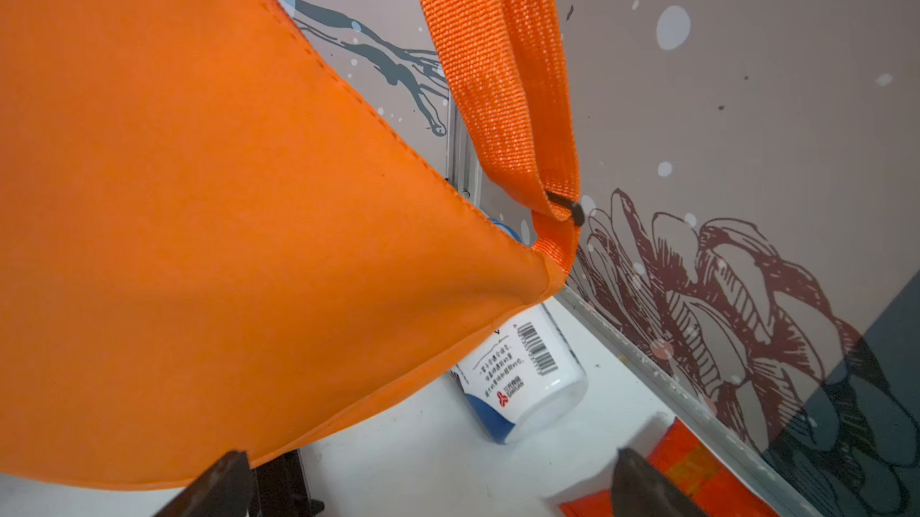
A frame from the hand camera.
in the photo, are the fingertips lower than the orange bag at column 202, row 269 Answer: Yes
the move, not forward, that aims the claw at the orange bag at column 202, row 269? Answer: Left 2.6 in, then up 1.5 in
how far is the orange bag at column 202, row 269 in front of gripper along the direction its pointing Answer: Approximately 1.2 in
